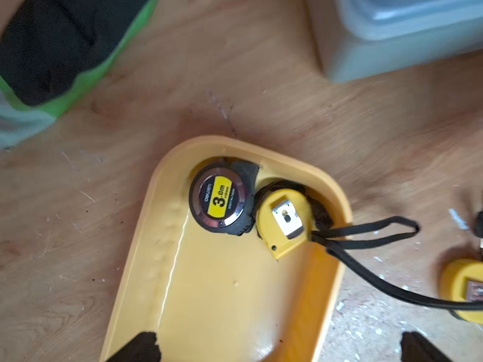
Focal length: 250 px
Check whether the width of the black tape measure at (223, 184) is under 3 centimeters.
no
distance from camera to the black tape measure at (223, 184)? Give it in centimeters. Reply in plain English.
Looks like 22.5 centimeters.
